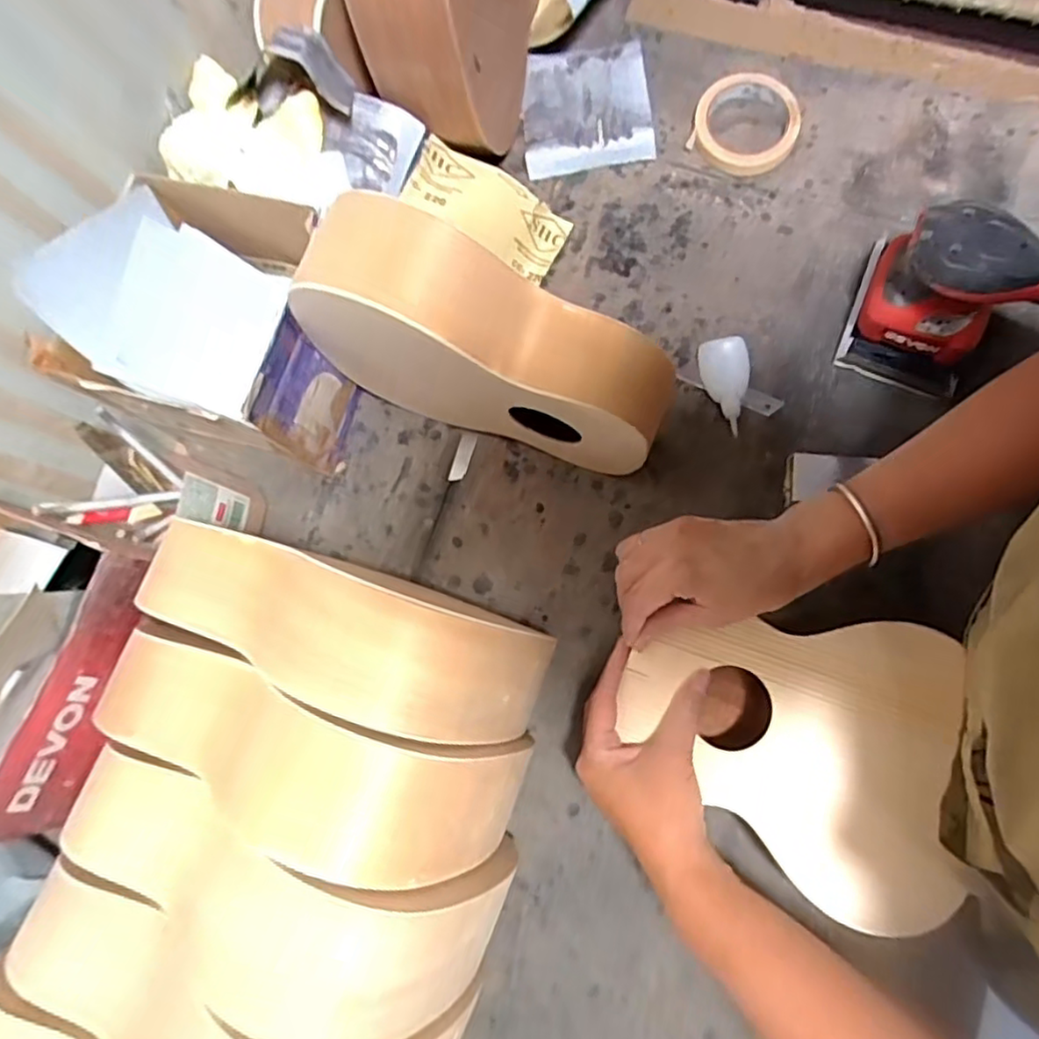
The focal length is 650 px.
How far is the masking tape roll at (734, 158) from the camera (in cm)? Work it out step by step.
Opposite edges: (692, 125), (801, 125)
Actual size ≈ 10.6 cm
Apparent size = 801 − 692 = 109 px
Depth = focal length × actual size ÷ apparent size = 650 × 10.6 ÷ 109 = 63.2 cm
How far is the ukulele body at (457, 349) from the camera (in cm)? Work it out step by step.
Opposite edges: (302, 255), (657, 433)
Actual size ≈ 29.7 cm
Apparent size = √((657 − 302)² + (433 − 255)²) = 397 px
Depth = focal length × actual size ÷ apparent size = 650 × 29.7 ÷ 397 = 48.6 cm
